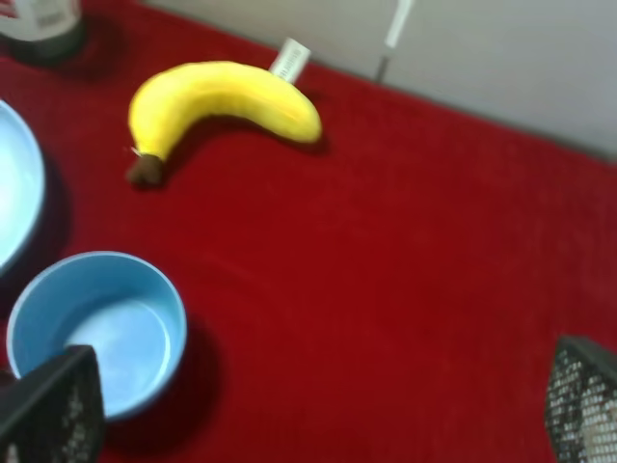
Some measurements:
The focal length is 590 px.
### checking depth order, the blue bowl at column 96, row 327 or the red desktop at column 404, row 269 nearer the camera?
Closer: the blue bowl

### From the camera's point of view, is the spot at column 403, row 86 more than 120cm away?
Nope

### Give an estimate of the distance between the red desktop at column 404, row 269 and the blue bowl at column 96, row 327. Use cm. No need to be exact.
Straight line: 26cm.

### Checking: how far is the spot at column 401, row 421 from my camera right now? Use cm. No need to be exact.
Close to 46cm.

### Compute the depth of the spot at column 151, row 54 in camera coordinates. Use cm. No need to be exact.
Looks like 57cm.

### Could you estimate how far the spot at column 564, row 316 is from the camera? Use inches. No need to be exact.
Somewhere near 21in.

